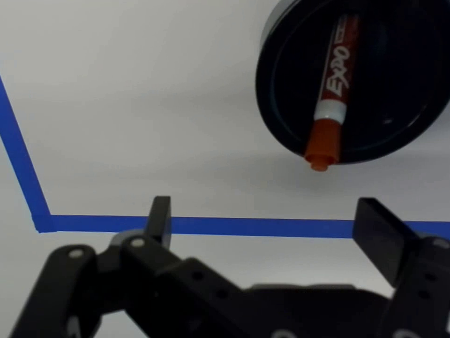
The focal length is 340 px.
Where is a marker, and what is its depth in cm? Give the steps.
Location: (322, 154)
Opposite edges: (321, 89), (348, 95)
Apparent size = √((348 − 321)² + (95 − 89)²) = 28 px
Actual size ≈ 1.6 cm
Distance from the camera = focal length × actual size ÷ apparent size = 340 × 1.6 ÷ 28 = 19.4 cm
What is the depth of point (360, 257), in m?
0.366
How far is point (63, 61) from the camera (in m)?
0.293
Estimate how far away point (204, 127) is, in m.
0.310
